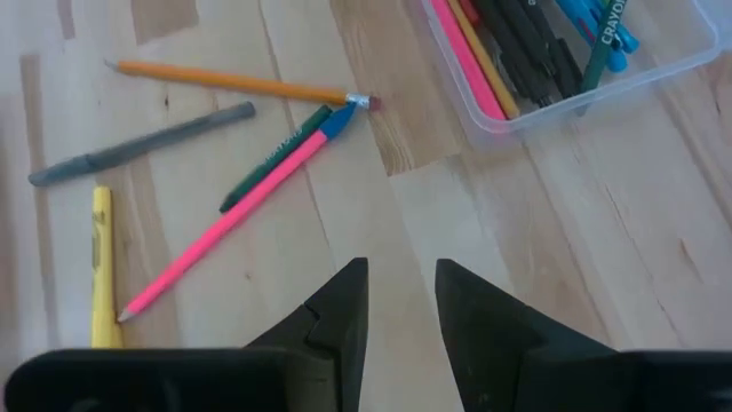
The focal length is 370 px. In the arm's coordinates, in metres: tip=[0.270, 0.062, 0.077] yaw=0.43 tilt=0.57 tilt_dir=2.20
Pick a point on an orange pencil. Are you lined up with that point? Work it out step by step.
Orange pencil: at (187, 74)
Going straight down, the gripper lands at: (409, 278)
Offset right in the image ≈ -0.141 m
Offset up in the image ≈ 0.129 m
Image right, in the arm's axes = (cos(yaw), sin(yaw)) = (cos(0.43), sin(0.43)) = (0.909, 0.417)
Image up, in the arm's axes = (-sin(yaw), cos(yaw)) = (-0.417, 0.909)
Move = offset right * image right + offset up * image up = -0.141 * (0.909, 0.417) + 0.129 * (-0.417, 0.909) = (-0.182, 0.058) m
New position = tip + move = (0.270, 0.062) + (-0.182, 0.058) = (0.088, 0.120) m
Length of the move = sqrt((-0.182)^2 + 0.058^2) = 0.191 m
Lined up (within 0.02 m)? 0.191 >= 0.02, so no
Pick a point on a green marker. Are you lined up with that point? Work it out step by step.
Green marker: at (309, 127)
Going straight down, the gripper lands at: (409, 278)
Offset right in the image ≈ -0.057 m
Offset up in the image ≈ 0.088 m
Image right, in the arm's axes = (cos(yaw), sin(yaw)) = (cos(0.43), sin(0.43)) = (0.909, 0.417)
Image up, in the arm's axes = (-sin(yaw), cos(yaw)) = (-0.417, 0.909)
Move = offset right * image right + offset up * image up = -0.057 * (0.909, 0.417) + 0.088 * (-0.417, 0.909) = (-0.089, 0.056) m
New position = tip + move = (0.270, 0.062) + (-0.089, 0.056) = (0.181, 0.118) m
Length of the move = sqrt((-0.089)^2 + 0.056^2) = 0.105 m
Lined up (within 0.02 m)? 0.105 >= 0.02, so no
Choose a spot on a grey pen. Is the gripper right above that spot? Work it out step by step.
Grey pen: at (87, 164)
Going straight down, the gripper lands at: (409, 278)
Offset right in the image ≈ -0.204 m
Offset up in the image ≈ 0.071 m
Image right, in the arm's axes = (cos(yaw), sin(yaw)) = (cos(0.43), sin(0.43)) = (0.909, 0.417)
Image up, in the arm's axes = (-sin(yaw), cos(yaw)) = (-0.417, 0.909)
Move = offset right * image right + offset up * image up = -0.204 * (0.909, 0.417) + 0.071 * (-0.417, 0.909) = (-0.215, -0.021) m
New position = tip + move = (0.270, 0.062) + (-0.215, -0.021) = (0.055, 0.041) m
Length of the move = sqrt((-0.215)^2 + (-0.021)^2) = 0.216 m
Lined up (within 0.02 m)? 0.216 >= 0.02, so no
